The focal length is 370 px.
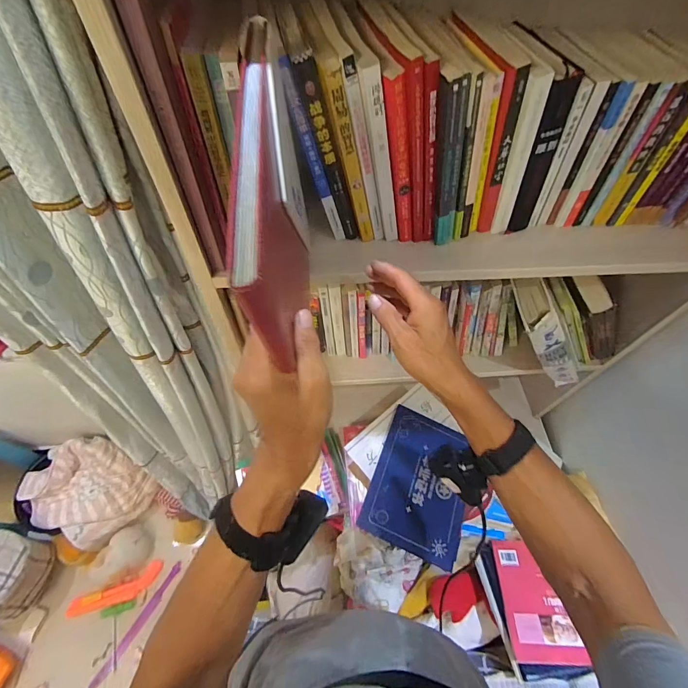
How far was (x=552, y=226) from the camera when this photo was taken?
22.93 inches

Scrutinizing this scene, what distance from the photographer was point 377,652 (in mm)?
457

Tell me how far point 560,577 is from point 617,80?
0.521m

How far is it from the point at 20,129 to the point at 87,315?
359 millimetres

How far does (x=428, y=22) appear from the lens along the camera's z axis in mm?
423

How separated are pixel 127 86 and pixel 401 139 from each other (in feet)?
0.863

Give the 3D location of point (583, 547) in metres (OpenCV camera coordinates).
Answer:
(0.219, 0.185, 0.341)

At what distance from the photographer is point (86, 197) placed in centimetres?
39.2

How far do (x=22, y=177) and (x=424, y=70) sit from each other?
422mm

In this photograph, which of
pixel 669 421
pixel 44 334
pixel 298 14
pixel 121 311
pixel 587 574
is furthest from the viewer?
pixel 669 421

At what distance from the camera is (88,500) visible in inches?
63.57

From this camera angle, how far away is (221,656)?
330 mm

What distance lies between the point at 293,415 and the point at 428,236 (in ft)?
1.159

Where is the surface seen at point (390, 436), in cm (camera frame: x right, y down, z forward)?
(11.8, 22.8, 93.1)

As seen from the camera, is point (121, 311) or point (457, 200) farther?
point (121, 311)

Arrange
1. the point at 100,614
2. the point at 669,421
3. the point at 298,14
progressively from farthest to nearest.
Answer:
the point at 100,614, the point at 669,421, the point at 298,14

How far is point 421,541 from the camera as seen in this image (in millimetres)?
826

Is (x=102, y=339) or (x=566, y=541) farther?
(x=102, y=339)

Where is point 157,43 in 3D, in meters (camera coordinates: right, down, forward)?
(-0.149, -0.240, 0.296)

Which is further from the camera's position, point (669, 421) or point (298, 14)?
point (669, 421)

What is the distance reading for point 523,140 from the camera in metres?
0.432

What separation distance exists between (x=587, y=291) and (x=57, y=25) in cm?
76.4

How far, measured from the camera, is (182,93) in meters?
0.352
